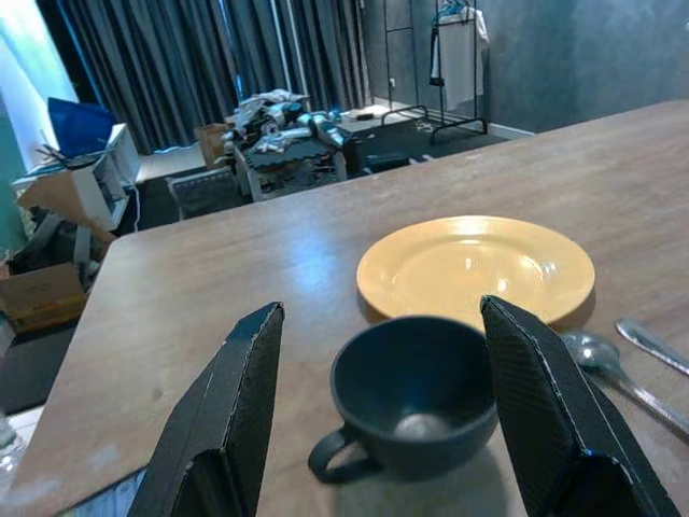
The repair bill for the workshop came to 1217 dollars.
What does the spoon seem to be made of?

It seems to be made of shiny metal.

hey which is further back, the spot at pixel (408, 335) or the spot at pixel (403, 217)
Answer in JSON.

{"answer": "spot at pixel (403, 217)"}

Determine the distance from the spot at pixel (408, 335) to the spot at pixel (403, 217). Measure in cm. Answer in JSON.

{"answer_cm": 30.3}

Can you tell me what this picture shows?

A gripper's two dark fingers reach over a wooden-looking table set with a dark mug, a yellow plate and metal cutlery, with a cluttered room and dark curtains behind.

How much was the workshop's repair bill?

The repair bill was 1217 dollars.

Not the pixel distance, the real one: how far is the spot at pixel (284, 457) from the cup @ (415, 392)? Measure in cm. Answer in JSON.

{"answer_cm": 8.5}

If you stretched a string from the spot at pixel (393, 270) straight to the spot at pixel (115, 390), how long would it be? Measure in cm. Answer in JSON.

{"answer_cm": 25.2}

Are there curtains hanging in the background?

Yes, dark curtains hang at the back of the room.

